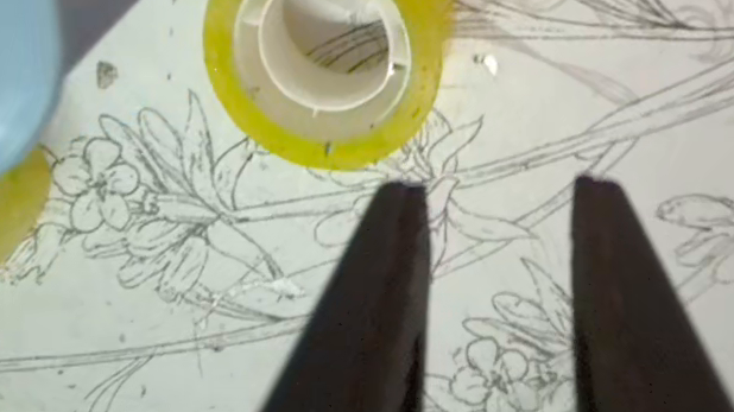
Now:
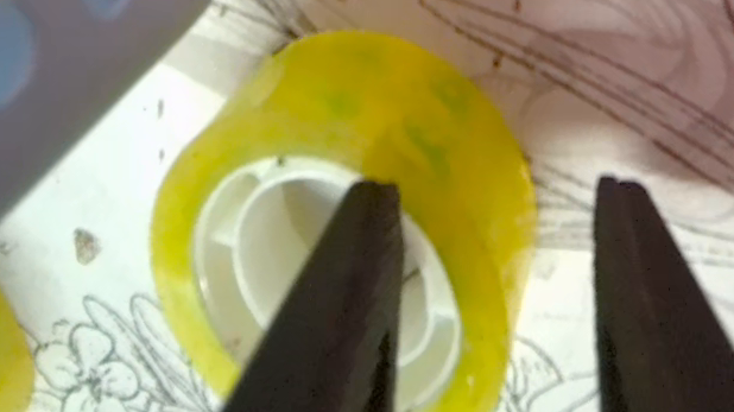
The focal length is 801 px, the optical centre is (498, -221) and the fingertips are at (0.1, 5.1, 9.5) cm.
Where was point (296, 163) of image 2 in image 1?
out of view
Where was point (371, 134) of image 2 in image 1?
out of view
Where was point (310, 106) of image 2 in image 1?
out of view
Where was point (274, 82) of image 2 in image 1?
out of view
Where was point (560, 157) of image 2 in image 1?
out of view
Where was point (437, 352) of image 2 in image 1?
[380, 83]
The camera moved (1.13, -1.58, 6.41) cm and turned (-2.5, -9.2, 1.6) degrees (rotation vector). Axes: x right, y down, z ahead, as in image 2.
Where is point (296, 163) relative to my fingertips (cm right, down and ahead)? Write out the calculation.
Same point in image 1: out of view, so can't triangulate
Depth ≈ 9.6 cm
Right of the camera ≈ -2.4 cm
Down from the camera ≈ 4.3 cm
Offset = (right, down, depth) − fingertips = (-2.4, 4.3, 9.6) − (0.1, 5.1, 9.5) = (-2.5, -0.8, 0.1) cm
Would closing now pinch that exact spot? maybe
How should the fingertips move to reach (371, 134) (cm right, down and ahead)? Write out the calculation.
Same point in image 1: out of view, so can't triangulate
Depth ≈ 9.3 cm
Right of the camera ≈ -1.5 cm
Down from the camera ≈ 3.9 cm
Offset = (right, down, depth) − fingertips = (-1.5, 3.9, 9.3) − (0.1, 5.1, 9.5) = (-1.6, -1.2, -0.2) cm
Would closing now pinch that exact spot? maybe
